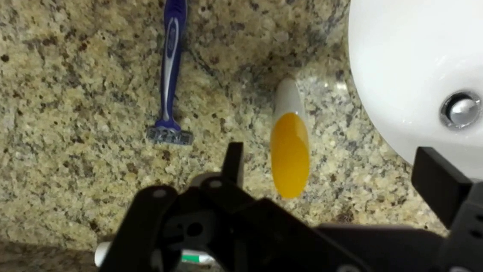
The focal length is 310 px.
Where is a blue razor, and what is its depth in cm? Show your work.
Position in the image: (166, 133)
Endpoints: (165, 3), (170, 142)
Span in pixels = √((170 - 165)² + (142 - 3)²) = 139 px
Physical span ≈ 11.4 cm
Depth = focal length · physical span / span in pixels = 310 · 11.4 / 139 = 25.4 cm
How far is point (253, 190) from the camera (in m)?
0.296
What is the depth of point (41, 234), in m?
0.329
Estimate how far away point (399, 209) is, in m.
0.298
